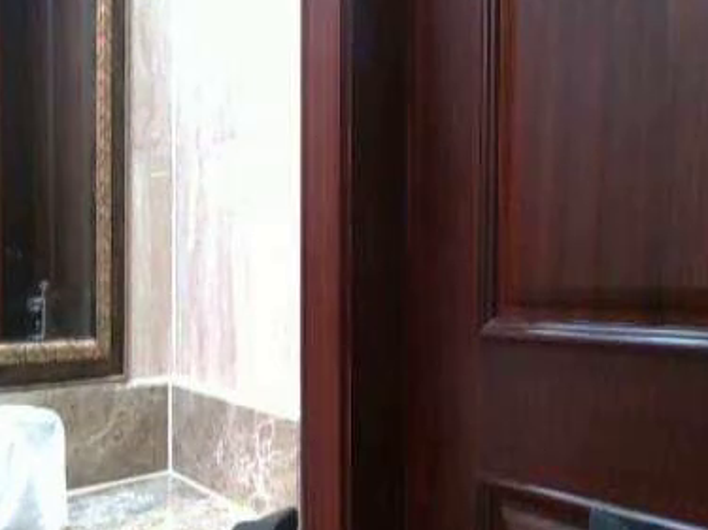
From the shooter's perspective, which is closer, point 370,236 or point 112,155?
point 370,236

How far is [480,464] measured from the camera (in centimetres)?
70.7

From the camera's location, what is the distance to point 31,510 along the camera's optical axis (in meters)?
0.733

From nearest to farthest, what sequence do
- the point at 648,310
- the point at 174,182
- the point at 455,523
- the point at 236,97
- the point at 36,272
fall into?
the point at 648,310 → the point at 455,523 → the point at 236,97 → the point at 174,182 → the point at 36,272

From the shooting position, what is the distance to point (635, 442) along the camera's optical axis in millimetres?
567

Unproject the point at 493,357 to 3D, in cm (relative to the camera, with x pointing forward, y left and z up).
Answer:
(69.8, -16.4, -8.0)

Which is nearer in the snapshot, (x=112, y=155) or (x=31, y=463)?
(x=31, y=463)

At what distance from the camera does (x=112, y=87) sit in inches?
39.23

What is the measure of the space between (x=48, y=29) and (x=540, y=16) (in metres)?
1.679

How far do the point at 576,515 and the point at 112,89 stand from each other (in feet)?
2.670

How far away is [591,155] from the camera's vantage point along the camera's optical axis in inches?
24.26

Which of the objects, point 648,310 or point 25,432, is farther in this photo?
point 25,432

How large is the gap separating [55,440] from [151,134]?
1.427 feet

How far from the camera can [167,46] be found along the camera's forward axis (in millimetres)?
1106

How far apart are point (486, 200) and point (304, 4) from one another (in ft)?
0.950

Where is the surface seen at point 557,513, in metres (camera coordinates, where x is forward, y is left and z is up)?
(0.629, -0.220, -0.200)

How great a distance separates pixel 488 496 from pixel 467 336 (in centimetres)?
14.4

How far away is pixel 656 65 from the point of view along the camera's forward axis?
0.570 meters

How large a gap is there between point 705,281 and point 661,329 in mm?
51

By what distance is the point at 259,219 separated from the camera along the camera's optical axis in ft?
2.946

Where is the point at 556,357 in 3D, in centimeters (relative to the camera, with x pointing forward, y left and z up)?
(63.8, -21.8, -7.4)

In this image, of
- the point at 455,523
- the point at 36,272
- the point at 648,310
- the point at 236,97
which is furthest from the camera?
the point at 36,272

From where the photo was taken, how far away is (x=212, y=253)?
994 millimetres
